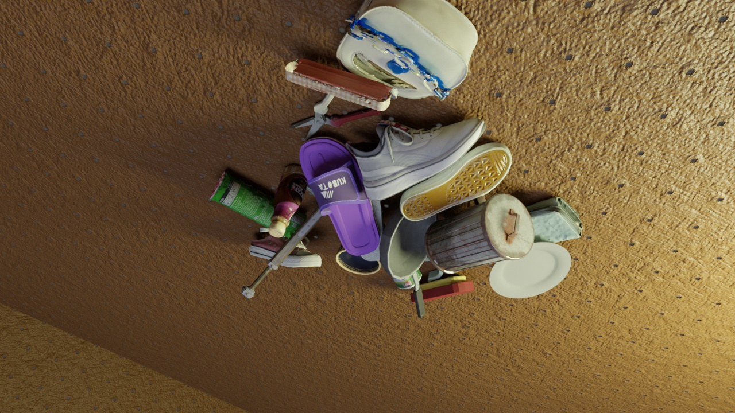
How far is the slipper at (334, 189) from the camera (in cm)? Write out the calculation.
Edge pixels: (319, 137), (361, 255)
Physical size across the line of sight ≈ 24.9 cm
Size in pixels = sqrt((361 - 319)^2 + (255 - 137)^2) = 125 px
Focal length ≈ 530 px
Distance = focal length * physical size / size in pixels = 530 * 24.9 / 125 = 105.6 cm
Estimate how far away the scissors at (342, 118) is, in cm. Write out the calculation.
Edge pixels: (302, 139), (381, 110)
Physical size across the line of sight ≈ 15.6 cm
Size in pixels = sqrt((381 - 302)^2 + (139 - 110)^2) = 84 px
Distance = focal length * physical size / size in pixels = 530 * 15.6 / 84 = 98.4 cm
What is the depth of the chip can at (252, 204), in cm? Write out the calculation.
Edge pixels: (217, 183), (297, 229)
Physical size across the line of sight ≈ 21.4 cm
Size in pixels = sqrt((297 - 217)^2 + (229 - 183)^2) = 92 px
Distance = focal length * physical size / size in pixels = 530 * 21.4 / 92 = 123.3 cm
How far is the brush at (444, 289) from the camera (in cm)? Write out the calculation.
Edge pixels: (422, 292), (472, 281)
Physical size across the line of sight ≈ 13.4 cm
Size in pixels = sqrt((472 - 422)^2 + (292 - 281)^2) = 51 px
Distance = focal length * physical size / size in pixels = 530 * 13.4 / 51 = 139.3 cm
